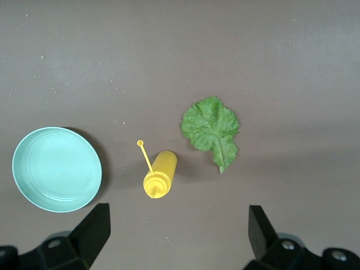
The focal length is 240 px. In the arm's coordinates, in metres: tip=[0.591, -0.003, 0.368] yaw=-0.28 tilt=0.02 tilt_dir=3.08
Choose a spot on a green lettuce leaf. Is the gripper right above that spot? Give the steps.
Green lettuce leaf: pixel (211, 128)
Where the gripper would land: (193, 131)
Error right in the image ≈ 0.040 m
Error up in the image ≈ 0.007 m
Image right, in the arm's axes = (cos(yaw), sin(yaw)) = (cos(-0.28), sin(-0.28)) = (0.961, -0.276)
Image up, in the arm's axes = (-sin(yaw), cos(yaw)) = (0.276, 0.961)
Move = error right × image right + error up × image up = 0.040 × (0.961, -0.276) + 0.007 × (0.276, 0.961) = (0.040, -0.004) m
Goal = tip + move = (0.591, -0.003) + (0.040, -0.004) = (0.631, -0.007) m
Distance to move = √(0.040² + (-0.004)²) = 0.040 m
Lined up (within 0.02 m)? 0.040 ≥ 0.02, so no
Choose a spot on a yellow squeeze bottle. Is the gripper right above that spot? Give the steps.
Yellow squeeze bottle: pixel (159, 173)
Where the gripper would land: (193, 131)
Error right in the image ≈ -0.056 m
Error up in the image ≈ -0.052 m
Image right, in the arm's axes = (cos(yaw), sin(yaw)) = (cos(-0.28), sin(-0.28)) = (0.961, -0.276)
Image up, in the arm's axes = (-sin(yaw), cos(yaw)) = (0.276, 0.961)
Move = error right × image right + error up × image up = -0.056 × (0.961, -0.276) + (-0.052) × (0.276, 0.961) = (-0.068, -0.035) m
Goal = tip + move = (0.591, -0.003) + (-0.068, -0.035) = (0.523, -0.038) m
Distance to move = √((-0.068)² + (-0.035)²) = 0.076 m
Lined up (within 0.02 m)? 0.076 ≥ 0.02, so no
